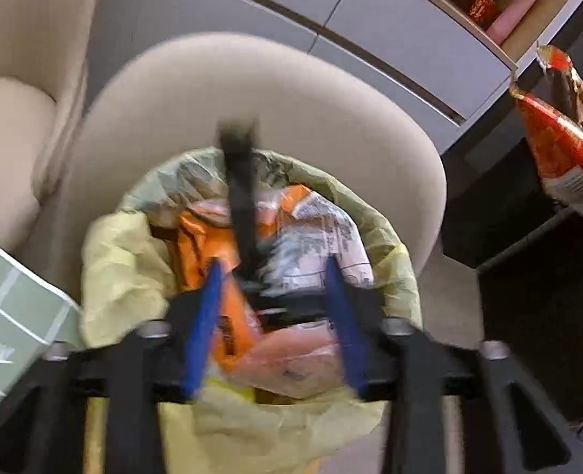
Looking at the spot at pixel <71, 362> and the spot at pixel <300, 68>, the one further back is the spot at pixel <300, 68>.
Seen from the camera, the spot at pixel <472, 153> lies at a depth of 2434 mm.
The scene depth at the spot at pixel <141, 72> is 206 mm.
Measured from the camera, the closer of the spot at pixel <64, 387> and the spot at pixel <185, 320> is the spot at pixel <64, 387>.
The spot at pixel <15, 190> appears at a camera distance of 480 mm.
A straight line from the spot at pixel <300, 68> to the spot at pixel <71, 362> would be 257 mm long.
